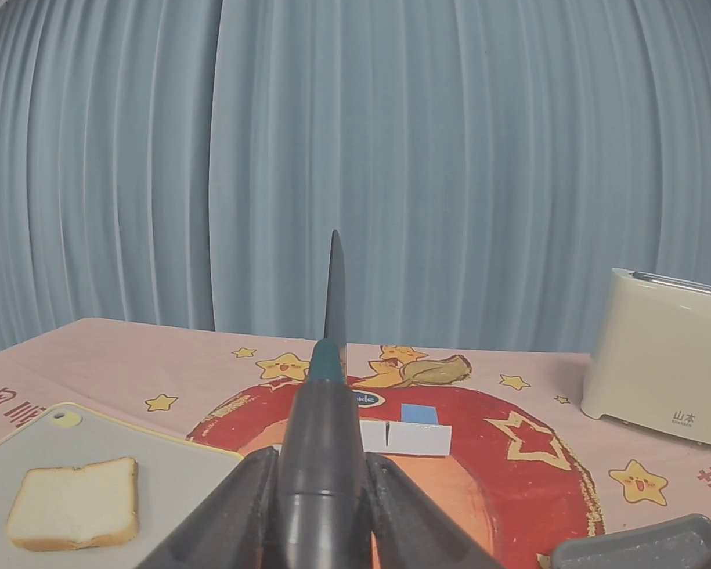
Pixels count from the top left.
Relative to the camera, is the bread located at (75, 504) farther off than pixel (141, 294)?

no

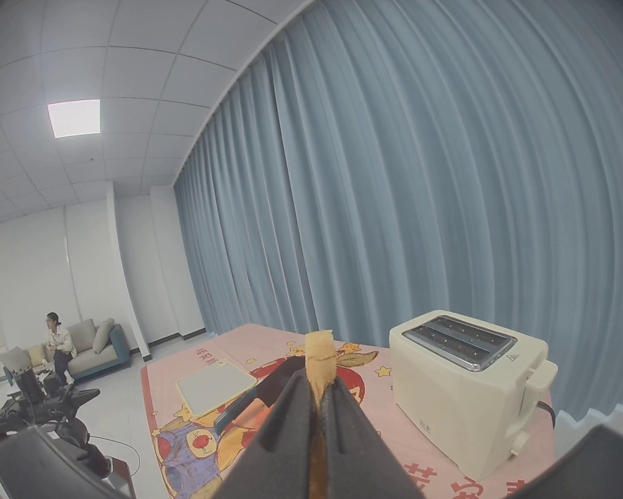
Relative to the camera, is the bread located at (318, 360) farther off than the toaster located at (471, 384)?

no

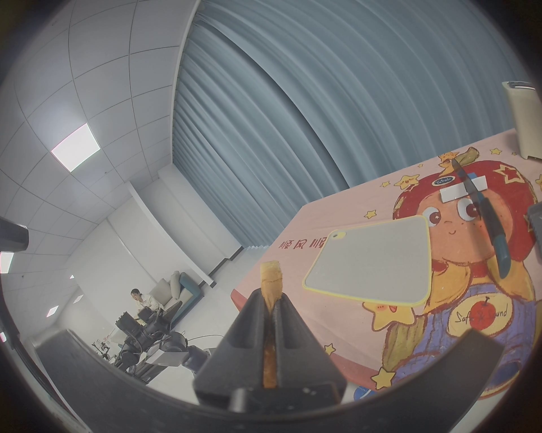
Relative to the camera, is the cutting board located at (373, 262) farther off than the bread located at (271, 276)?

yes

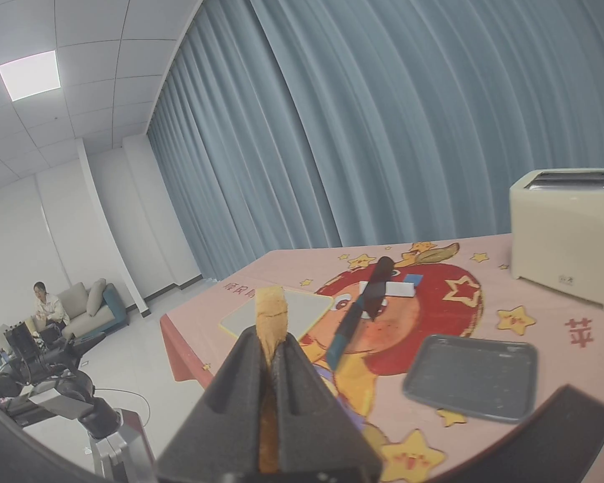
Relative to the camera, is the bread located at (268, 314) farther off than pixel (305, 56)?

no

